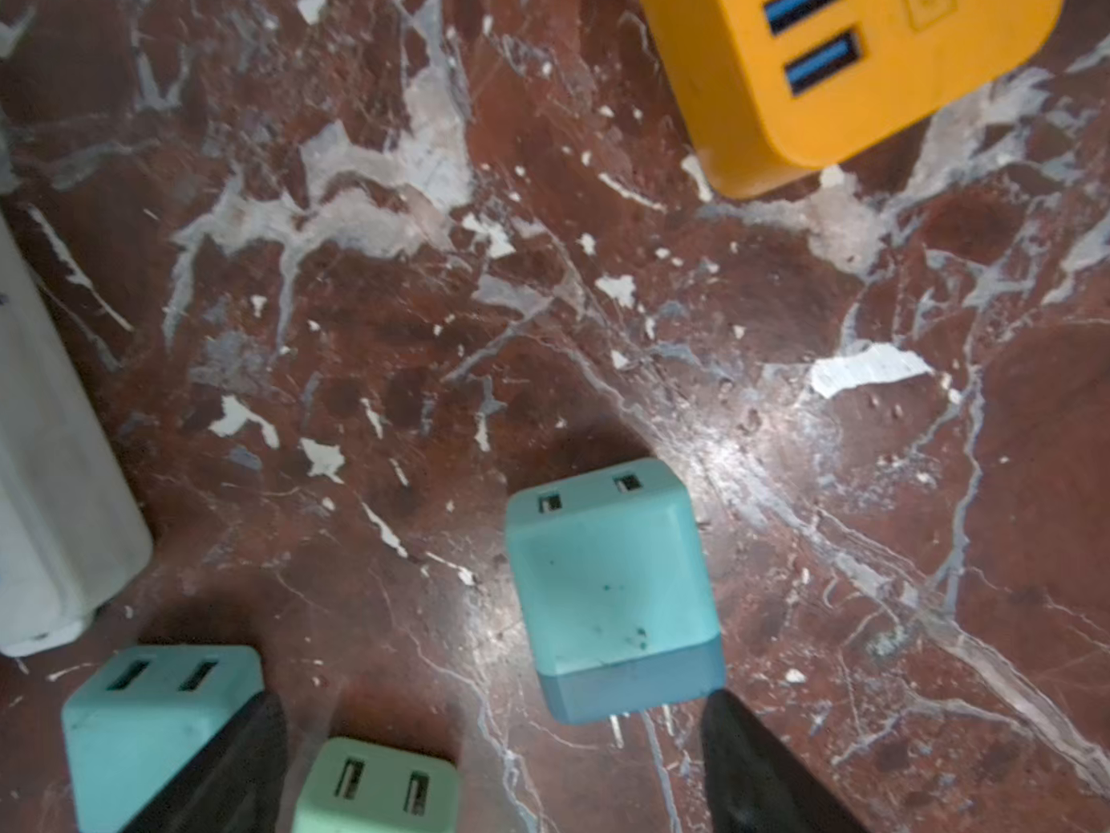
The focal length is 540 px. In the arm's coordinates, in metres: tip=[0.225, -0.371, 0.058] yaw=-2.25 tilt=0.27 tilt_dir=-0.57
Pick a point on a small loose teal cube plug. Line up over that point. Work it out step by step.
Small loose teal cube plug: pixel (613, 587)
Going straight down, the gripper lands at: (494, 581)
Error right in the image ~ 0.026 m
Error up in the image ~ 0.012 m
Image right, in the arm's axes = (cos(yaw), sin(yaw)) = (cos(-2.25), sin(-2.25)) = (-0.628, -0.778)
Image up, in the arm's axes = (-sin(yaw), cos(yaw)) = (0.778, -0.628)
Move = error right * image right + error up * image up = 0.026 * (-0.628, -0.778) + 0.012 * (0.778, -0.628) = (-0.007, -0.028) m
New position = tip + move = (0.225, -0.371) + (-0.007, -0.028) = (0.218, -0.399) m
Distance to move = sqrt((-0.007)**2 + (-0.028)**2) = 0.029 m
Lined up before the move (within 0.02 m)? 0.029 >= 0.02, so no
